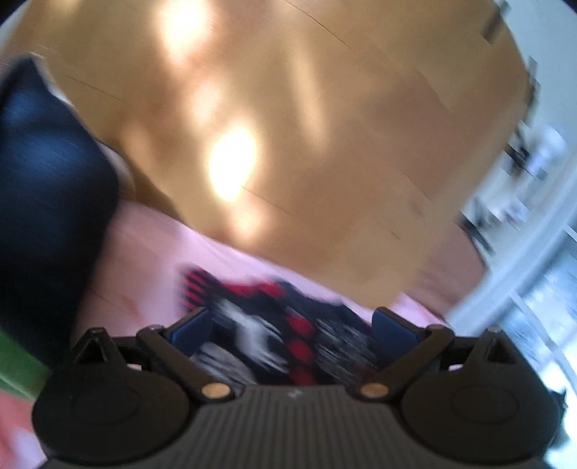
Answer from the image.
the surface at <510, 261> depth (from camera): 0.590 metres
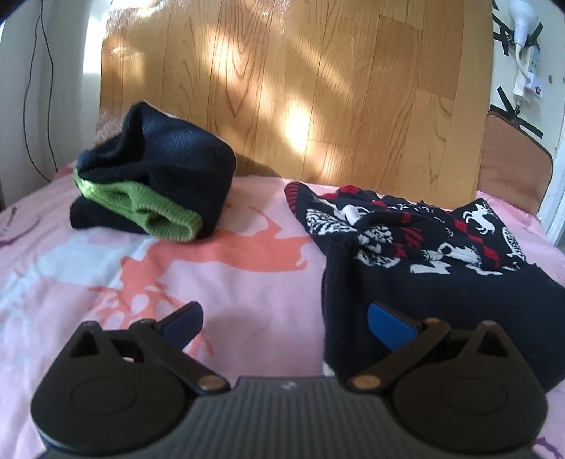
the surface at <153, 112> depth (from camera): 0.288 metres
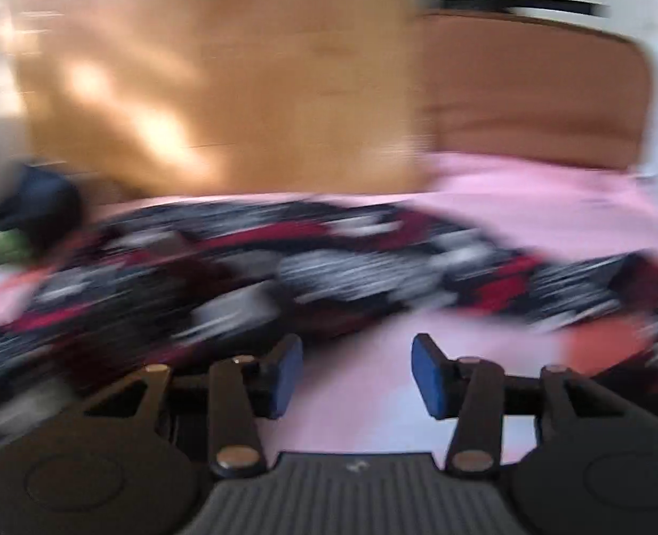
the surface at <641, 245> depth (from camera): 0.296 metres
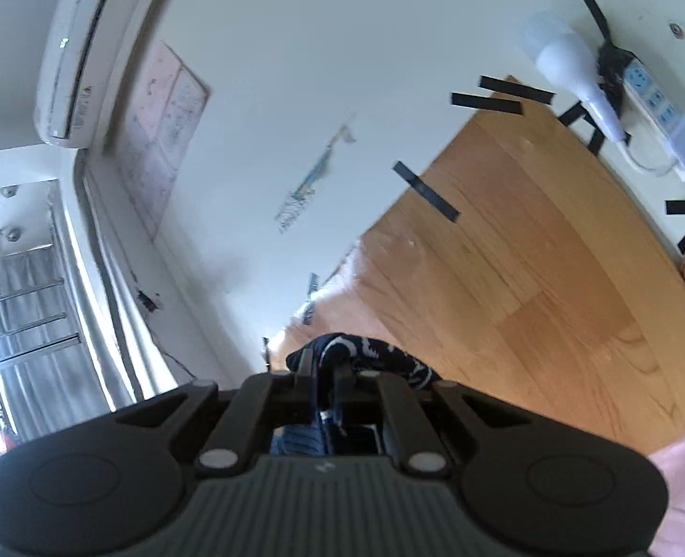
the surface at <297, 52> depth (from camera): 0.448 metres
